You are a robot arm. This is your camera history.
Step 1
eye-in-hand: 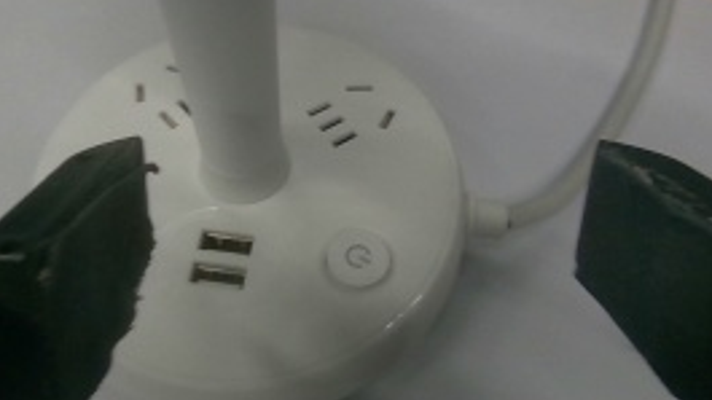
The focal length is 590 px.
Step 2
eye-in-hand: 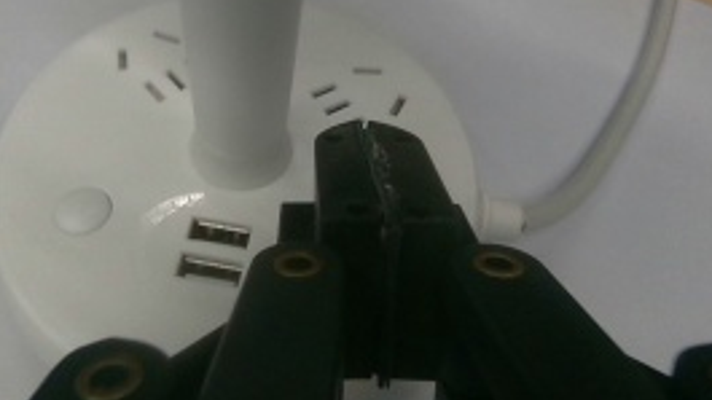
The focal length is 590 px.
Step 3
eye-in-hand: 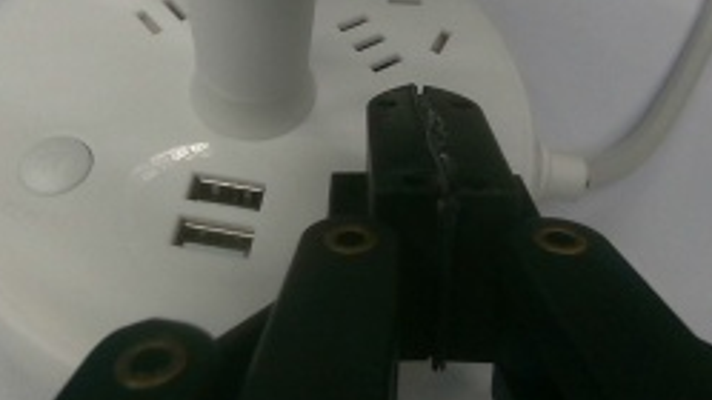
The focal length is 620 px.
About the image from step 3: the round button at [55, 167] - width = 12 mm
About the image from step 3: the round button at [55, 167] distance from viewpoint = 109 mm
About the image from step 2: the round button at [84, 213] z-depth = 127 mm
